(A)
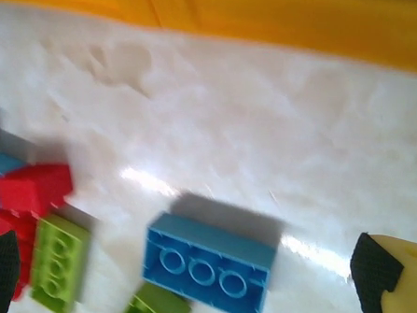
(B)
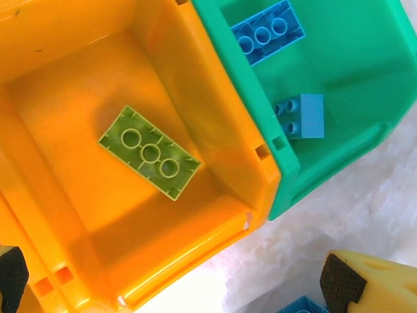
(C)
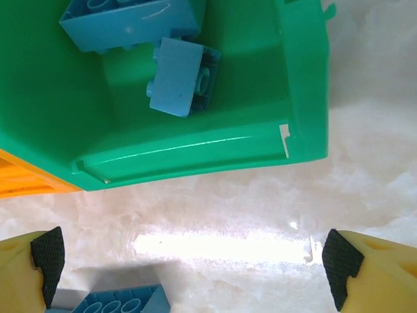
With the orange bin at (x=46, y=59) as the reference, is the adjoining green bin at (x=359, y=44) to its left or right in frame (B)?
Right

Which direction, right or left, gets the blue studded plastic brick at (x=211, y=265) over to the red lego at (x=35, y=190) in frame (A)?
Left

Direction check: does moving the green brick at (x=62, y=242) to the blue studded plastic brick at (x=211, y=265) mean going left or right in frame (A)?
Right

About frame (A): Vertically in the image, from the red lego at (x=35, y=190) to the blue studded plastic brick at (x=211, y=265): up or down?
Down

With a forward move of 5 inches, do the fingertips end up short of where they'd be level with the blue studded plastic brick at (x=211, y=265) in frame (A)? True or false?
False

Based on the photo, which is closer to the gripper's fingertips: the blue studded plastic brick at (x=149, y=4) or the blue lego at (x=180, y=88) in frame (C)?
The blue lego

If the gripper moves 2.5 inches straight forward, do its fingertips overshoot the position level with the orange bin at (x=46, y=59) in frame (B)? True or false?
False

